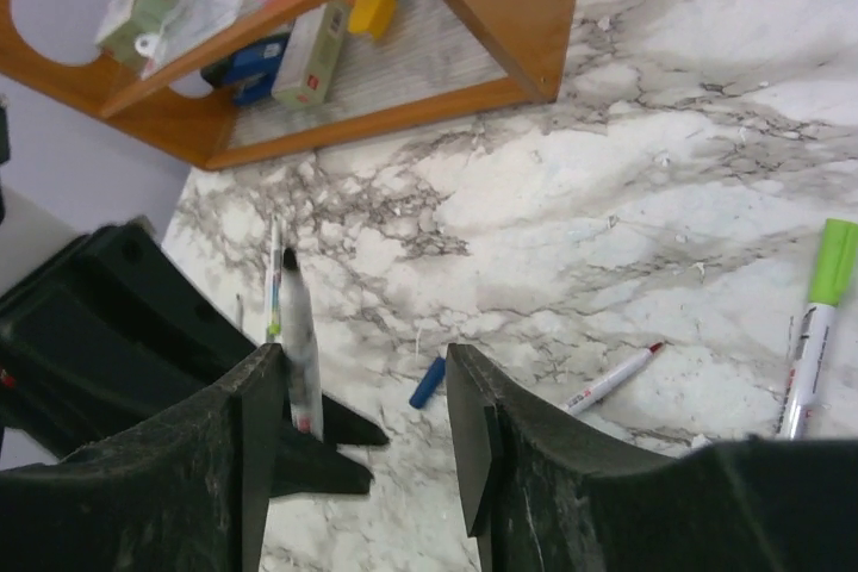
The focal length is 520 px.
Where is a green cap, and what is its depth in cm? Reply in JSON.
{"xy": [843, 232], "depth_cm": 22.9}
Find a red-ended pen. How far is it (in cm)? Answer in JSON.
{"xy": [632, 364], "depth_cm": 27.7}
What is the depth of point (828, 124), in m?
0.254
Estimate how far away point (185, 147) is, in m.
0.655
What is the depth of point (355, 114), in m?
0.512
